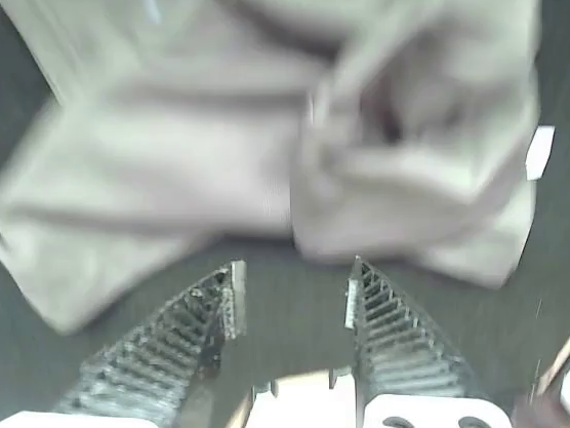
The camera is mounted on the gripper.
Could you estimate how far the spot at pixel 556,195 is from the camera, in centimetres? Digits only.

24.0

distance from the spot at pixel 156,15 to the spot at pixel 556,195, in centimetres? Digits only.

21.9

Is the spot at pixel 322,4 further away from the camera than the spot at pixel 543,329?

No.

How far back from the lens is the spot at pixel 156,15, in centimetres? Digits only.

22.6

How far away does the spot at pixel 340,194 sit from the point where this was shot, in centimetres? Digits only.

24.1

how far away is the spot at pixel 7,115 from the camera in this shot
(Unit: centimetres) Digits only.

23.9

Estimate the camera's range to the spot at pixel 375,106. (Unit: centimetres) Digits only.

23.1

